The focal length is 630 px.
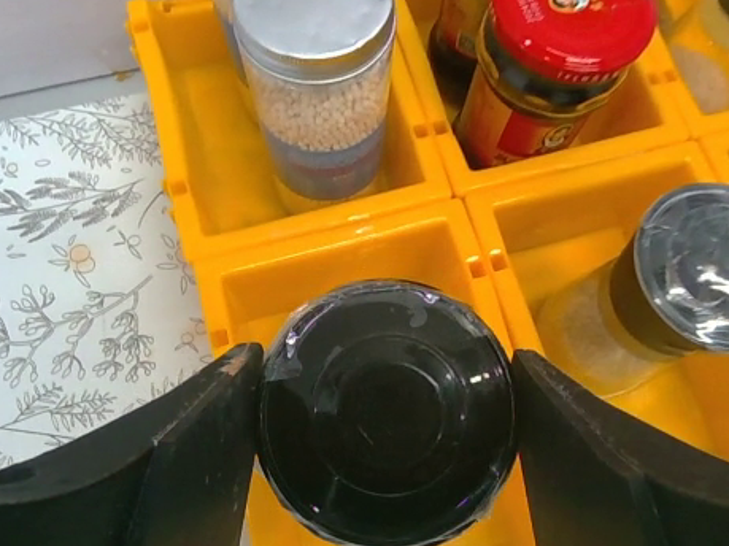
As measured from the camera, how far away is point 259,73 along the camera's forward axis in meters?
0.23

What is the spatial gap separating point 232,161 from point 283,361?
0.25 meters

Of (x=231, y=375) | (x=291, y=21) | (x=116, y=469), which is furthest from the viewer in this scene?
(x=291, y=21)

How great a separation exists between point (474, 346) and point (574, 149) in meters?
0.19

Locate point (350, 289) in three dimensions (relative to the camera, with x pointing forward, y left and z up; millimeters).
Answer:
(132, 3, -4)

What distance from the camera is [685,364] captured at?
32.6 centimetres

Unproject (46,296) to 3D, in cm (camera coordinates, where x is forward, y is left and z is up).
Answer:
(33.6, 16.9, -1.2)

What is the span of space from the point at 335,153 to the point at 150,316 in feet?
0.46

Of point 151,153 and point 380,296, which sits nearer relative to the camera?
point 380,296

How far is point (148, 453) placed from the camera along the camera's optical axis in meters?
0.09

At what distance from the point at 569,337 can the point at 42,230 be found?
0.28 m

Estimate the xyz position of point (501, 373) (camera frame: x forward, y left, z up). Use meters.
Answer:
(0.129, -0.029, -0.021)

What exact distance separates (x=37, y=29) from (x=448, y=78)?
233 millimetres

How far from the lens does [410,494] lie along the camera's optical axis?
0.413ft

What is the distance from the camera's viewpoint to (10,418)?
12.42 inches

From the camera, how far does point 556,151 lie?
0.937ft

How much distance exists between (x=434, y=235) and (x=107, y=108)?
8.68 inches

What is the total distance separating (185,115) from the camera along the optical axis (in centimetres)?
32.0

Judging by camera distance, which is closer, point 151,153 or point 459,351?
point 459,351

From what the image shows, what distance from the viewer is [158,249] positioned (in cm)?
34.6

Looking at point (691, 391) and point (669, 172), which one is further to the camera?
point (691, 391)

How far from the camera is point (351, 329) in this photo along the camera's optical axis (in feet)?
0.42

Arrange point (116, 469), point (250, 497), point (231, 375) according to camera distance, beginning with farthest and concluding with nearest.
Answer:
point (250, 497) > point (231, 375) > point (116, 469)
